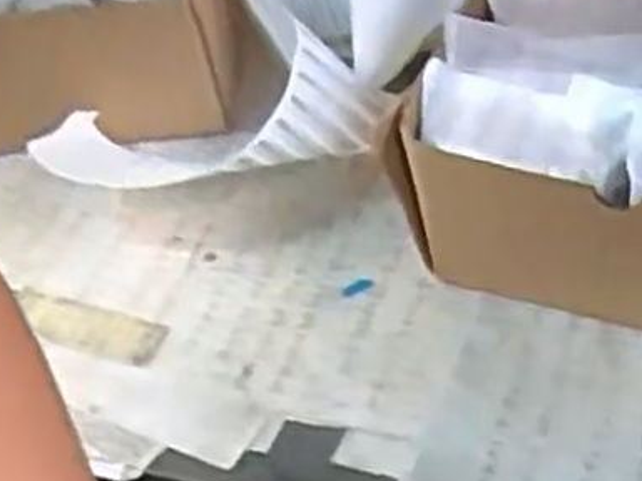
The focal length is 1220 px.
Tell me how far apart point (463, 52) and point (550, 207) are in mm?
98

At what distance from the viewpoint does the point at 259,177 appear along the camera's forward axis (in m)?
0.648

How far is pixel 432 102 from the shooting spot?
54.8cm

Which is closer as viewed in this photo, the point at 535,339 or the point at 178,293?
the point at 535,339

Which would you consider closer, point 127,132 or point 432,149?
point 432,149

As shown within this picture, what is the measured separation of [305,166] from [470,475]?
20.5 cm

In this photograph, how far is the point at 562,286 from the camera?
0.538 meters

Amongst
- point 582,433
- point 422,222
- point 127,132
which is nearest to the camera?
point 582,433

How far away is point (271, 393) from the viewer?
557 millimetres

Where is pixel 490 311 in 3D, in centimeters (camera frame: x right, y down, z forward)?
(7.8, 3.3, 56.1)

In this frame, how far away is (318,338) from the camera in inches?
22.38

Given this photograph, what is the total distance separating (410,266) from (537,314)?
0.067 meters

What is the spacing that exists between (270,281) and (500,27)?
0.544ft

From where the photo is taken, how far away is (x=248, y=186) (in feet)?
2.130

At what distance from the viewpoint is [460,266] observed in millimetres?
561

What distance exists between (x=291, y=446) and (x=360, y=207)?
14.0 cm

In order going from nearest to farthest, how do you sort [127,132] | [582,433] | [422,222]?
[582,433], [422,222], [127,132]

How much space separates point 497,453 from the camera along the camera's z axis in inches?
20.08

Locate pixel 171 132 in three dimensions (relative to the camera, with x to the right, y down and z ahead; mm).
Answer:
(-79, -58, 673)

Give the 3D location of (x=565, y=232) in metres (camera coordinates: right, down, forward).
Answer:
(0.104, -0.003, 0.510)

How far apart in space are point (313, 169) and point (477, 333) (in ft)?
0.461

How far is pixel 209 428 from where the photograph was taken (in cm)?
54.7
